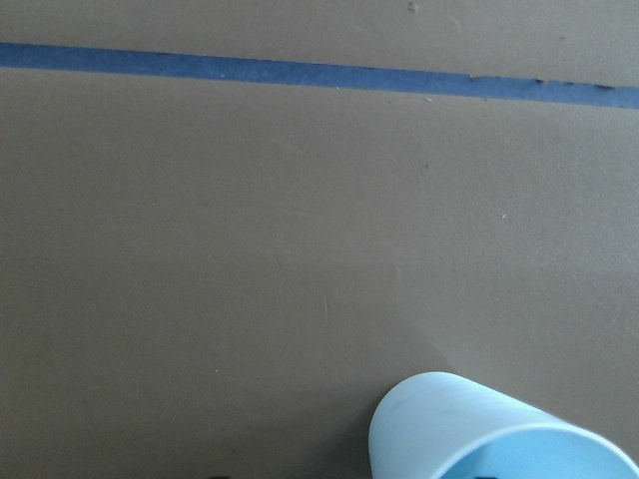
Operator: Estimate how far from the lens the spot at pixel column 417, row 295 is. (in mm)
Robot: 206 mm
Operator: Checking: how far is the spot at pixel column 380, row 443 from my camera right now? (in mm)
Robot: 177 mm
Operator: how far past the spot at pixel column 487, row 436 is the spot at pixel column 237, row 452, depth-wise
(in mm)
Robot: 60 mm
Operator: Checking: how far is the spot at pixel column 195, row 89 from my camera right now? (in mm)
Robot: 196 mm
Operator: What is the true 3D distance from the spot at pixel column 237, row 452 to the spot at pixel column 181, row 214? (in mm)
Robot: 105 mm
